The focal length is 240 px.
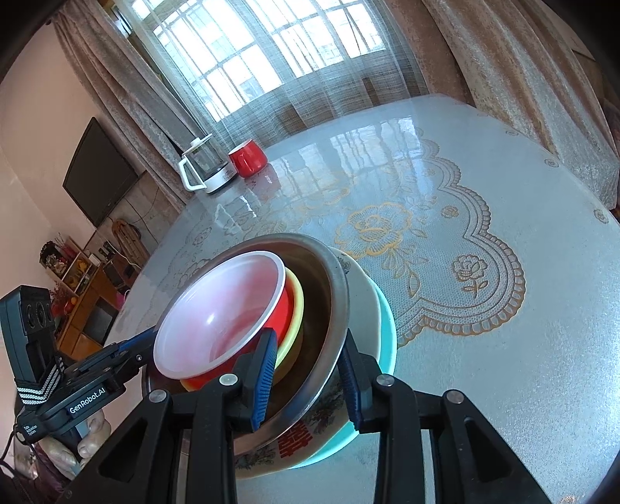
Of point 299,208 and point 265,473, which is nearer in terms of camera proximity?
point 265,473

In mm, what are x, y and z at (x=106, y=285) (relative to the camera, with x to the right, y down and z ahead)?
(-2303, 172, 2048)

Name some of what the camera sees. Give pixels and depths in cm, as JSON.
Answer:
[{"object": "patterned bowl", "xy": [329, 423], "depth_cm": 10.2}]

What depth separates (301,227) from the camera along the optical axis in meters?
0.33

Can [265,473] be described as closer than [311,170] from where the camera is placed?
Yes

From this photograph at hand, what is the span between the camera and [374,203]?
0.29 meters

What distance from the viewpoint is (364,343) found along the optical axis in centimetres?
12.7

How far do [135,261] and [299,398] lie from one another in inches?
89.31

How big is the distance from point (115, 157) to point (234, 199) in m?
1.35

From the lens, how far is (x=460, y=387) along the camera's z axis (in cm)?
12.0

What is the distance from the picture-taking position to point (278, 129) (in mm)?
973

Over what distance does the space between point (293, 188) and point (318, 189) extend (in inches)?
2.74

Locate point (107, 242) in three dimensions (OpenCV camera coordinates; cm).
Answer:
(-196.7, -27.8, 176.4)

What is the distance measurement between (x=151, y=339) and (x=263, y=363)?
0.421 ft

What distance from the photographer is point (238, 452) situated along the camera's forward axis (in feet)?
0.28

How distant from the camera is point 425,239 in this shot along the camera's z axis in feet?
0.70

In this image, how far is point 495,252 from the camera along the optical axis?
0.17m

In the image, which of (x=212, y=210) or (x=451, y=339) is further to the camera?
(x=212, y=210)
